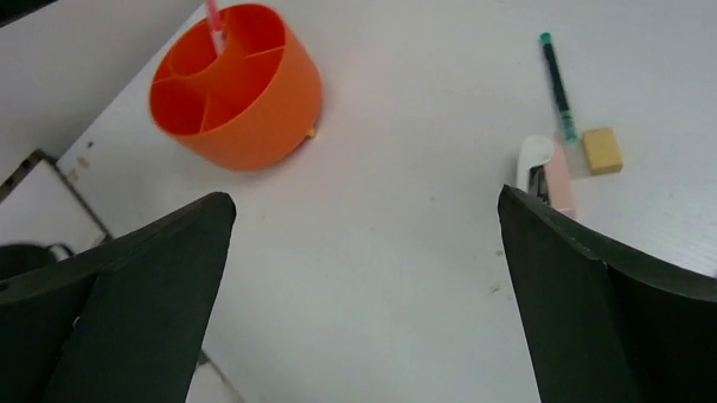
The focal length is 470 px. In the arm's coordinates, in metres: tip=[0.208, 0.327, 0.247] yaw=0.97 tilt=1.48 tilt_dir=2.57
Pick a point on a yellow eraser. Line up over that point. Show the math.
Yellow eraser: at (602, 149)
Where the gripper would land: (488, 335)
Error right in the picture ~ 0.103 m
Error up in the picture ~ 0.118 m
Picture right, in the arm's axes = (cos(yaw), sin(yaw)) = (cos(0.97), sin(0.97)) = (0.565, 0.825)
Picture up, in the arm's axes = (-sin(yaw), cos(yaw)) = (-0.825, 0.565)
Move = error right * picture right + error up * picture up = 0.103 * (0.565, 0.825) + 0.118 * (-0.825, 0.565) = (-0.039, 0.152) m
Target = tip + move = (0.208, 0.327) + (-0.039, 0.152) = (0.169, 0.479) m
Distance to move = sqrt((-0.039)**2 + 0.152**2) = 0.157 m
Lined up before the move (within 0.02 m)? 0.157 >= 0.02, so no
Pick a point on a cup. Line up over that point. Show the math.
Cup: at (255, 107)
Where the gripper would land: (488, 335)
Error right in the picture ~ -0.149 m
Error up in the picture ~ 0.170 m
Picture right, in the arm's axes = (cos(yaw), sin(yaw)) = (cos(0.97), sin(0.97)) = (0.565, 0.825)
Picture up, in the arm's axes = (-sin(yaw), cos(yaw)) = (-0.825, 0.565)
Move = error right * picture right + error up * picture up = -0.149 * (0.565, 0.825) + 0.170 * (-0.825, 0.565) = (-0.224, -0.027) m
Target = tip + move = (0.208, 0.327) + (-0.224, -0.027) = (-0.016, 0.300) m
Distance to move = sqrt((-0.224)**2 + (-0.027)**2) = 0.226 m
Lined up before the move (within 0.02 m)? 0.226 >= 0.02, so no
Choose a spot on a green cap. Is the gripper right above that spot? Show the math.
Green cap: at (546, 38)
Where the gripper would land: (488, 335)
Error right in the picture ~ 0.088 m
Error up in the picture ~ 0.240 m
Picture right, in the arm's axes = (cos(yaw), sin(yaw)) = (cos(0.97), sin(0.97)) = (0.565, 0.825)
Picture up, in the arm's axes = (-sin(yaw), cos(yaw)) = (-0.825, 0.565)
Move = error right * picture right + error up * picture up = 0.088 * (0.565, 0.825) + 0.240 * (-0.825, 0.565) = (-0.148, 0.208) m
Target = tip + move = (0.208, 0.327) + (-0.148, 0.208) = (0.060, 0.535) m
Distance to move = sqrt((-0.148)**2 + 0.208**2) = 0.255 m
Lined up (within 0.02 m)? 0.255 >= 0.02, so no
